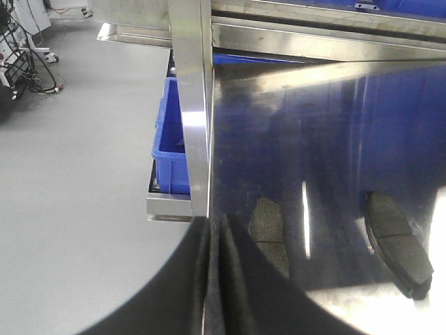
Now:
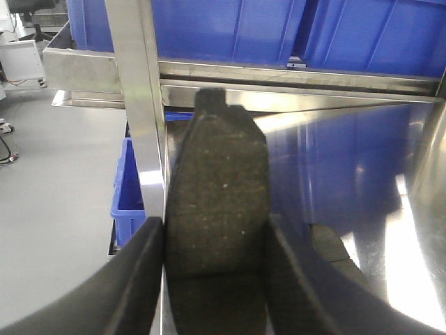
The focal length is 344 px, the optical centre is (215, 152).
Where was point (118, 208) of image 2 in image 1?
[159, 149]
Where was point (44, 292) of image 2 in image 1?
[87, 219]
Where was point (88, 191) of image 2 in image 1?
[129, 127]
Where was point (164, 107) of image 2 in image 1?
[214, 48]
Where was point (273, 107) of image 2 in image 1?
[335, 55]
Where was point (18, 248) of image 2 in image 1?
[64, 175]
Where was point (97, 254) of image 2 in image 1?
[138, 189]
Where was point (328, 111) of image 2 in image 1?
[398, 63]
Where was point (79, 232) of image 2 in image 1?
[120, 166]
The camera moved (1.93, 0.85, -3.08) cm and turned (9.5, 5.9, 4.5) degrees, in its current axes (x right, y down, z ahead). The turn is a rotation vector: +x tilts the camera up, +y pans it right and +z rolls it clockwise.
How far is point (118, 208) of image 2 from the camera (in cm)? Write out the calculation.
Same point in image 1: (159, 149)
Lens distortion: small
Corrected for the turn = (159, 149) rotated by (-9.5, -5.9, -4.5) degrees = (123, 213)
Disparity in x = 123 − 118 = 5 px, too small to triangulate
Depth ≈ 82.7 cm
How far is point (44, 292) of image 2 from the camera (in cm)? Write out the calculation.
Same point in image 1: (87, 219)
Lens distortion: small
Corrected for the turn = (87, 219) rotated by (-9.5, -5.9, -4.5) degrees = (46, 298)
Disparity in y = 298 − 292 = 6 px, too small to triangulate
Depth ≈ 117.7 cm
